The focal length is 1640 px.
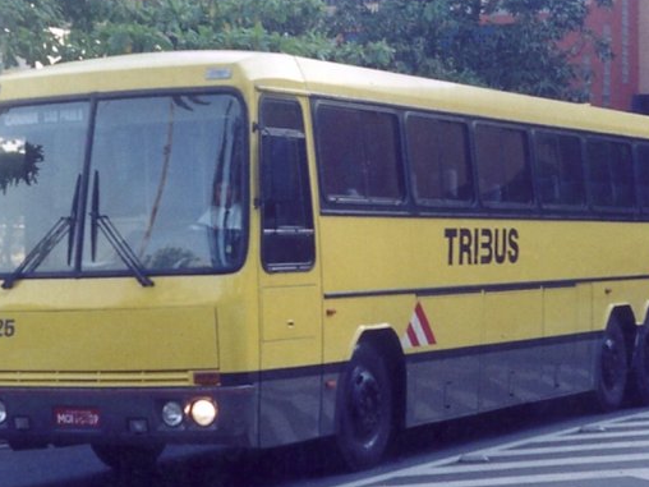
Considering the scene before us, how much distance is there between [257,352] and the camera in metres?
10.7

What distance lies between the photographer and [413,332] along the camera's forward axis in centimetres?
1296

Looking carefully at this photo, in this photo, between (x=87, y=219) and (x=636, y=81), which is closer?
(x=87, y=219)

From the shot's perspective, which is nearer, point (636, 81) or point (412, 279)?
point (412, 279)

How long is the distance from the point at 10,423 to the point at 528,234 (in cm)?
582

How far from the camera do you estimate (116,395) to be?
1064cm

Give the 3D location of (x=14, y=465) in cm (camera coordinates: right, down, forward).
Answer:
(-250, 179, 1326)

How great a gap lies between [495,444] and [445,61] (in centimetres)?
980

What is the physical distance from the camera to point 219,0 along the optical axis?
1847 centimetres

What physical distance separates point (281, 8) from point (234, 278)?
8755 mm

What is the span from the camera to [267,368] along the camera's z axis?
35.5ft

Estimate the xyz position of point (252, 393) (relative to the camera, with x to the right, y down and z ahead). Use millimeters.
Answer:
(-467, 967, 10615)

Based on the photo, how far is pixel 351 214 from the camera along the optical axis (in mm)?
12084

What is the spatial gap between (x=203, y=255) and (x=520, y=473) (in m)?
2.92

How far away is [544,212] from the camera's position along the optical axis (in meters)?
15.4

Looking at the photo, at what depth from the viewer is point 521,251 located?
14910mm

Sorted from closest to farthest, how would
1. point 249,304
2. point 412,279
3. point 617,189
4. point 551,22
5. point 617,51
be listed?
point 249,304
point 412,279
point 617,189
point 551,22
point 617,51

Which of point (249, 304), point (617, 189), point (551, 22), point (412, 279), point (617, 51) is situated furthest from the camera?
point (617, 51)

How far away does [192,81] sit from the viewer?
1102cm

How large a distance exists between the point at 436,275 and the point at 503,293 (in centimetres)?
137

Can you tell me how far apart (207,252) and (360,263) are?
1779 millimetres

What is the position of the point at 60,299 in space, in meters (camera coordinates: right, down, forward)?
(-1.75, 0.37, 10.92)
